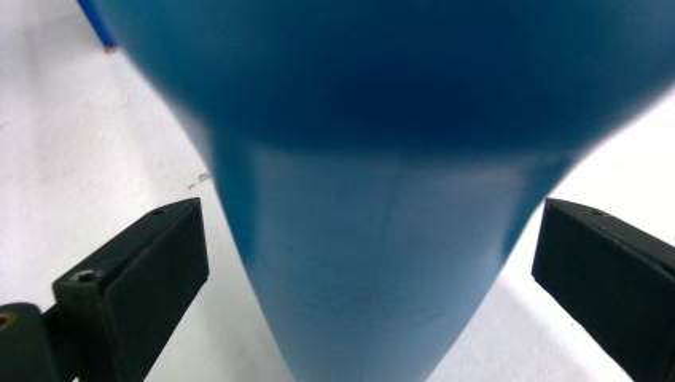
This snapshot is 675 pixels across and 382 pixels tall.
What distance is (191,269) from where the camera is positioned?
0.08 meters

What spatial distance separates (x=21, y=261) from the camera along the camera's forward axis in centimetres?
18.0

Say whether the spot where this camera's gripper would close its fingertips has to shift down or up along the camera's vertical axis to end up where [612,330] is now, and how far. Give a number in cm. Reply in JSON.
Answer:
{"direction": "down", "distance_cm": 2.1}

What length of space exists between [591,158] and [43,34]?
46.4 cm

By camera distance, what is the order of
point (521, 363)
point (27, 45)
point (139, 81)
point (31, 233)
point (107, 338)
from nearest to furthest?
point (107, 338), point (521, 363), point (31, 233), point (139, 81), point (27, 45)

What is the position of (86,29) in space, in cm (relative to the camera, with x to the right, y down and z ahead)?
(-23.6, -15.4, 32.5)

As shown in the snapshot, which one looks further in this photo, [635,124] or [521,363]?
[635,124]

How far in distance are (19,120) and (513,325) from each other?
34.2cm

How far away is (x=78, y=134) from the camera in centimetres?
23.8

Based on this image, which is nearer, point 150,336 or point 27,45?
point 150,336

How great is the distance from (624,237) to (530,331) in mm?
104

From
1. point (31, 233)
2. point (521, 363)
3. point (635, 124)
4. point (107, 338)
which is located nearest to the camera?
point (107, 338)

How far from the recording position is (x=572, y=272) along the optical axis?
8.1cm

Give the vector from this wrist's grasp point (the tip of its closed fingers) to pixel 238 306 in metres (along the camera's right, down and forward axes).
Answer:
(-0.056, 0.046, 0.052)

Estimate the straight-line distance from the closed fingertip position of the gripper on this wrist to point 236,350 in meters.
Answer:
0.09

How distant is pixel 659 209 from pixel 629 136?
6.1 centimetres

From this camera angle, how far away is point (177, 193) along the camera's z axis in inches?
8.08

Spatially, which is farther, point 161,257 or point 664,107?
point 664,107

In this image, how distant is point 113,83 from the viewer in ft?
0.89

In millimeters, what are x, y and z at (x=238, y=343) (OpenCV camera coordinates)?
(-44, 68, 154)

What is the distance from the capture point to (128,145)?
23.1 cm

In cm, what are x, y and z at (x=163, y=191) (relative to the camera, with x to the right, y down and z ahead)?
(-10.4, 0.0, 20.6)

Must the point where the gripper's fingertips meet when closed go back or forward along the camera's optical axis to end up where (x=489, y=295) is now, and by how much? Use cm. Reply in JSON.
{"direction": "forward", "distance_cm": 5.3}

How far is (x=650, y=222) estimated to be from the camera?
189 mm

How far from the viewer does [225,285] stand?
170mm

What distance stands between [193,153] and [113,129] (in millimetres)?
67
